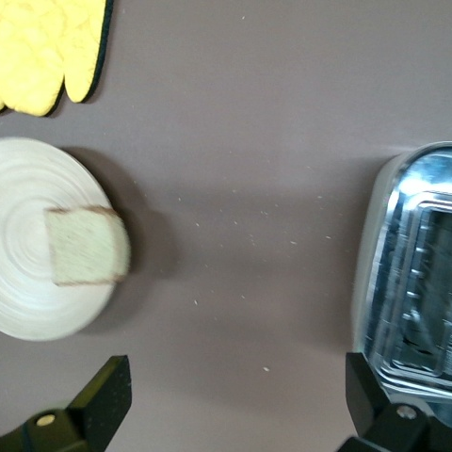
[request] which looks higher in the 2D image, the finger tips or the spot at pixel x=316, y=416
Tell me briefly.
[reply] The finger tips are higher in the 2D image.
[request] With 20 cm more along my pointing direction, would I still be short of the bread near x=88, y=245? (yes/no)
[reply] yes
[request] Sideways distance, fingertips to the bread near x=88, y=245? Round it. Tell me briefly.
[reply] Looks like 24 cm left.
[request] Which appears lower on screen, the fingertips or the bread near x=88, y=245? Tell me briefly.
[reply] In the 2D image, the fingertips appear lower than the bread near x=88, y=245.
